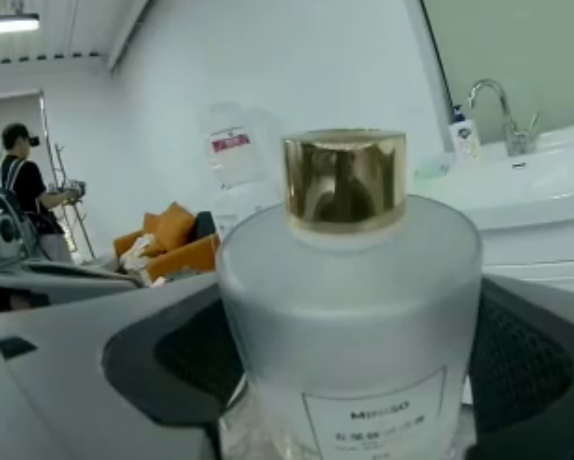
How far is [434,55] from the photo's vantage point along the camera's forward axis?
0.863 m

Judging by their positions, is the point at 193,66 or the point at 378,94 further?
the point at 193,66

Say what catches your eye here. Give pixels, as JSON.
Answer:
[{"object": "frosted bottle", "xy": [350, 305]}]

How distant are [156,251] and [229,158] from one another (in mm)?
1563

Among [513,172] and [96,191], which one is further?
[96,191]

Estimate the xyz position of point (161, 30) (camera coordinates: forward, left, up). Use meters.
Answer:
(2.215, 1.299, 1.753)

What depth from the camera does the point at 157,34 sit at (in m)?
2.293

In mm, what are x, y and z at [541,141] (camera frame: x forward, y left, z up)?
(630, -790, 227)

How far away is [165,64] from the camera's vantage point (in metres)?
2.313

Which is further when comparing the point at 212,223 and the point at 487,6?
the point at 212,223

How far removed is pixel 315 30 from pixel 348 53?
232 mm

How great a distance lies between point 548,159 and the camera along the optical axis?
0.582m

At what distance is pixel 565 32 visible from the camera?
497 mm

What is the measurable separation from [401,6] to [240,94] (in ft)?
3.733

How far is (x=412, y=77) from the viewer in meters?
0.858

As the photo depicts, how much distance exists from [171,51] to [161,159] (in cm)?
121.1

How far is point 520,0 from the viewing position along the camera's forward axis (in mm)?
548

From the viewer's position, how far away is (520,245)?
44.6cm
